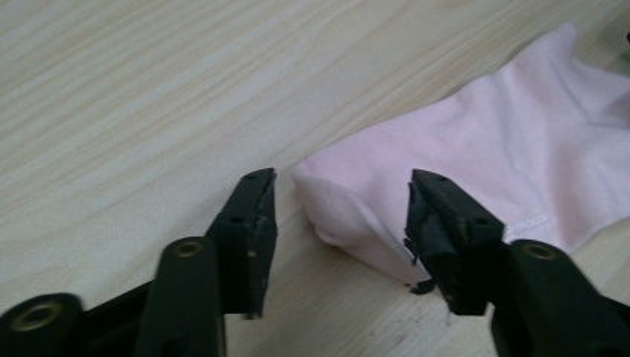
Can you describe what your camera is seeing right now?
I see a pale pink piece of fabric lying on a light wood-grain surface, with the black fingers of my gripper in front of it.
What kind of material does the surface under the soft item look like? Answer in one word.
Wood
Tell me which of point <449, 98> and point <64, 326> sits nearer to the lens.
Point <64, 326>
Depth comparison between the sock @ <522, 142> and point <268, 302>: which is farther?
The sock @ <522, 142>
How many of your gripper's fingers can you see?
Two fingers
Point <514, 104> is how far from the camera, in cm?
14.8 centimeters
